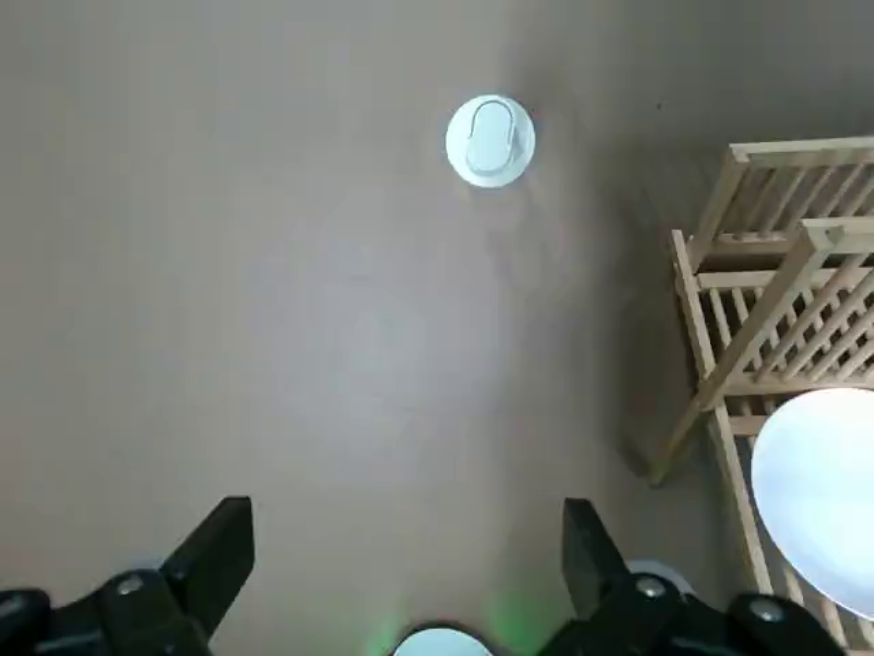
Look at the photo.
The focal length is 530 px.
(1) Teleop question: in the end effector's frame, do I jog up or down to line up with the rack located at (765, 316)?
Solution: up
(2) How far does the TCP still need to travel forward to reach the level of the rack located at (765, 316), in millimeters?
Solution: 219 mm
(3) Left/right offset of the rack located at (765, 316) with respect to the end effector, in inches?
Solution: right: 9.1 in
